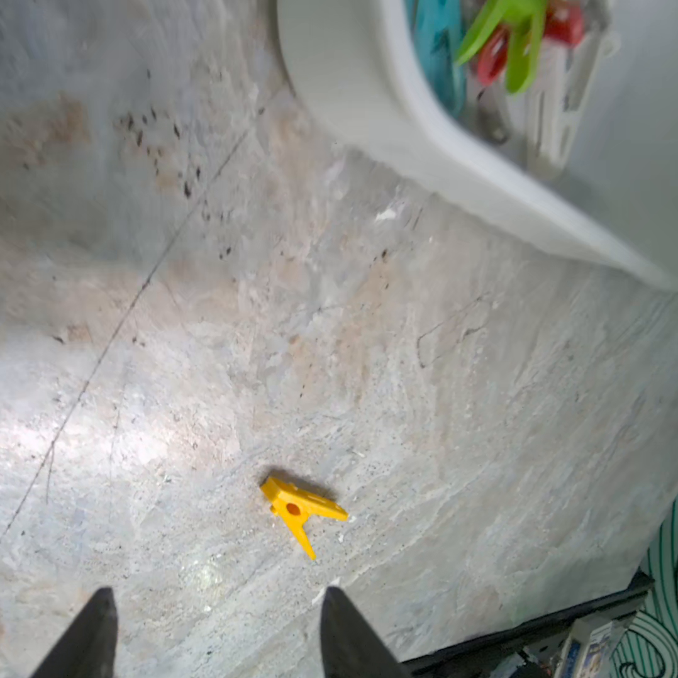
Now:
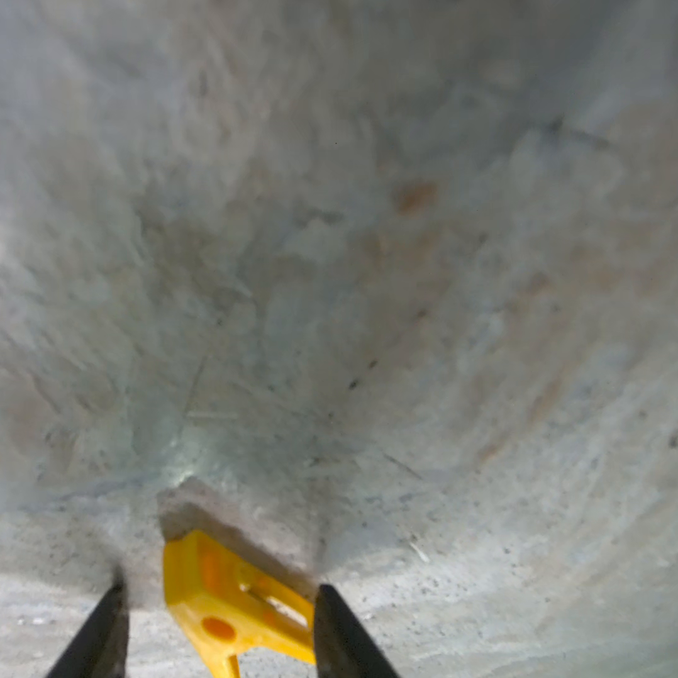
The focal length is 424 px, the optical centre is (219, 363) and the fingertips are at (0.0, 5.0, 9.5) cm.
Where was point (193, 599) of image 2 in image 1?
[278, 496]
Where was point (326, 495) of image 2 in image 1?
[310, 441]
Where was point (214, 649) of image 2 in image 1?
[294, 522]
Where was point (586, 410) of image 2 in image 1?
[381, 369]
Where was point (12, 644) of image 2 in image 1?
[210, 577]
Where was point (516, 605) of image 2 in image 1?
[418, 465]
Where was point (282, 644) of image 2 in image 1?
[321, 510]
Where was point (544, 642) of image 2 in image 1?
[450, 483]
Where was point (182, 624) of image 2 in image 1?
[276, 514]
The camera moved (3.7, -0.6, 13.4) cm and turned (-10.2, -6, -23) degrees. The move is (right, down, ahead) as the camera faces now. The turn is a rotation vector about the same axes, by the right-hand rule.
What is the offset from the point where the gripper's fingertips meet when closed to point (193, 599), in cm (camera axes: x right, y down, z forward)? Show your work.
Match in image 1: (278, 496)
Lens distortion: small
Without the rotation = (278, 496) rotated by (10.2, 6, 23) degrees = (279, 440)
Shift in y = 440 - 599 = -159 px
Pixels from centre = 440 - 363 = 77 px
Depth = (focal length * move down - pixels from centre * move ahead) / shift = (424 * (-0.6) - 77 * 13.4) / (-159) = (-254.4 - 1031.8) / (-159) = -1286.2 / (-159) = 8.1 cm
Right of the camera ≈ -0.5 cm
Down from the camera ≈ 4.2 cm
From the fingertips = (right, down, depth) - fingertips = (-0.5, 4.2, 8.1) - (0.0, 5.0, 9.5) = (-0.5, -0.8, -1.4) cm
Is that point where the fingertips would close? maybe
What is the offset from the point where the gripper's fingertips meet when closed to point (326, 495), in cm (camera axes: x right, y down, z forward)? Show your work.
Match in image 1: (310, 441)
Lens distortion: small
Without the rotation = (310, 441) rotated by (10.2, 6, 23) degrees = (331, 406)
Shift in y = 406 - 495 = -89 px
Pixels from centre = 406 - 363 = 43 px
Depth = (focal length * move down - pixels from centre * move ahead) / shift = (424 * (-0.6) - 43 * 13.4) / (-89) = (-254.4 - 576.2) / (-89) = -830.6 / (-89) = 9.3 cm
Right of the camera ≈ 2.3 cm
Down from the camera ≈ 2.7 cm
From the fingertips = (right, down, depth) - fingertips = (2.3, 2.7, 9.3) - (0.0, 5.0, 9.5) = (2.3, -2.3, -0.2) cm
Is that point where the fingertips would close? no
